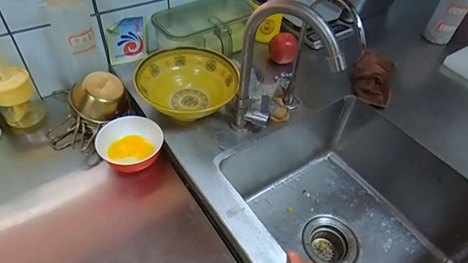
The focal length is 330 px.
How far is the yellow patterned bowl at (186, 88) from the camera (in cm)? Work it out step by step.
Edge pixels: (132, 82), (239, 82)
True size ≈ 20.4 cm
Size in pixels = 239 - 132 = 107 px
Depth = focal length · true size / size in pixels = 330 · 20.4 / 107 = 62.9 cm
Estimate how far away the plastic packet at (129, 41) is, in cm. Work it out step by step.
Edge pixels: (126, 17), (126, 62)
True size ≈ 9.7 cm
Size in pixels = 62 - 17 = 45 px
Depth = focal length · true size / size in pixels = 330 · 9.7 / 45 = 71.1 cm
